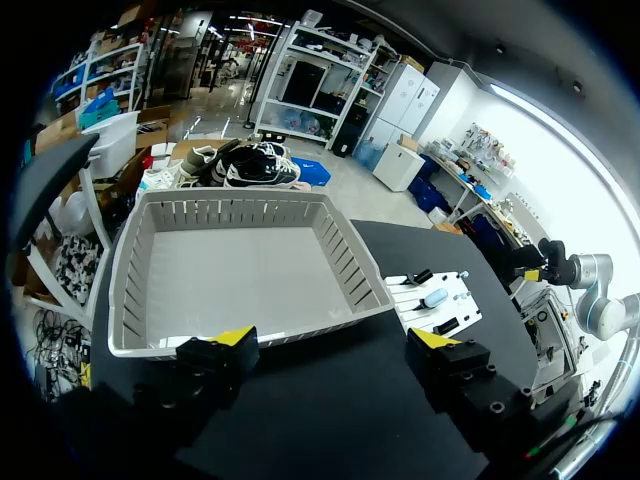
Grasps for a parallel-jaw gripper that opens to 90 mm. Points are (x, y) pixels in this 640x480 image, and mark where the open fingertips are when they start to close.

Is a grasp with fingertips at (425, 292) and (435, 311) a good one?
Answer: Yes

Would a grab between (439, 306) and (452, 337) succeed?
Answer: No

